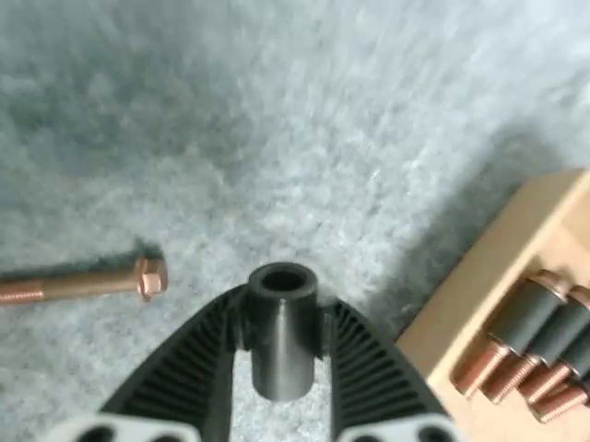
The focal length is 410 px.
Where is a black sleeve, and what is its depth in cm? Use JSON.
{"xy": [281, 345], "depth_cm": 11.7}
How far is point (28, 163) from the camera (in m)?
0.172
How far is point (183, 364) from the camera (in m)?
0.091
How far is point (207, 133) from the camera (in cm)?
18.5
